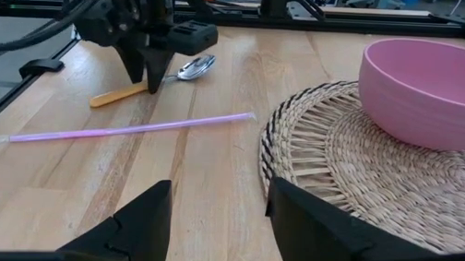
If the gripper were to line up with the pink straw, would it shift left or right?
[A] left
[B] right
A
Determine how far the end effector tips are from the metal bowl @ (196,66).
[A] 0.18 m
[B] 0.10 m
[C] 0.34 m
C
